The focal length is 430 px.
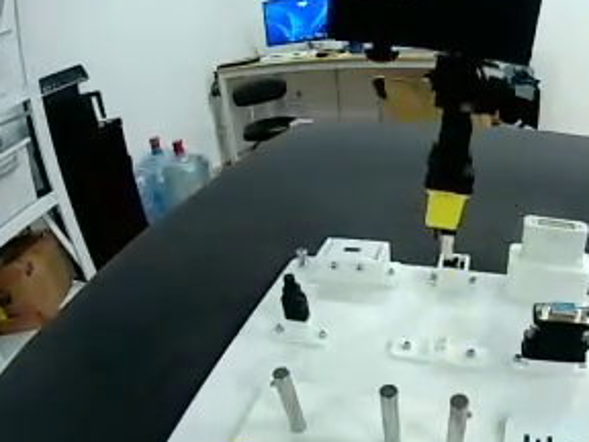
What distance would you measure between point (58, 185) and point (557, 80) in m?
2.87

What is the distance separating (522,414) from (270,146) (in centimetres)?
61.9

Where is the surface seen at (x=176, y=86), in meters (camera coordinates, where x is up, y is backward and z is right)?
(0.810, -2.457, -0.734)

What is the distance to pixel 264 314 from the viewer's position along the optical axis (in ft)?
1.01

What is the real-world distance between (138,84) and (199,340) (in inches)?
87.55

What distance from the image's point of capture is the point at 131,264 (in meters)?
0.44

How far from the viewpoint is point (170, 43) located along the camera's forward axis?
2.35 meters

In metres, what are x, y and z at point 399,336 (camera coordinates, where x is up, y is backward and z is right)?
(-0.073, -0.260, 0.066)

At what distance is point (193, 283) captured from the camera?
378 millimetres

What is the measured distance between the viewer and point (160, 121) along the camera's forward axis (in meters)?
2.39

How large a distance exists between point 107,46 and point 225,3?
1024 millimetres

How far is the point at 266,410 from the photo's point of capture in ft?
0.73

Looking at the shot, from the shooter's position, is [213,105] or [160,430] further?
[213,105]

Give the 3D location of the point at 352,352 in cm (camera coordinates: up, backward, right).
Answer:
(-8.1, -25.5, 3.5)

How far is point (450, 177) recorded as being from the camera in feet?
0.76

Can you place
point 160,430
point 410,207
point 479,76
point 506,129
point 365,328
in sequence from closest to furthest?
point 479,76 < point 160,430 < point 365,328 < point 410,207 < point 506,129

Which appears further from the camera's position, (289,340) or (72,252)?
(72,252)

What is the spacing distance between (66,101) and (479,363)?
181.7 cm

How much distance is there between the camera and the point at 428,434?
18.7cm

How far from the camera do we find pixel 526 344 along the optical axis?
0.21 meters

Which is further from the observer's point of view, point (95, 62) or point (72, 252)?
point (95, 62)

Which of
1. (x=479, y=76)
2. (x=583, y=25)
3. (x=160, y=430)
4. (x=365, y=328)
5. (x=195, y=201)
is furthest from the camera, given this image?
(x=583, y=25)

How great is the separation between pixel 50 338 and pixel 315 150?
473 mm
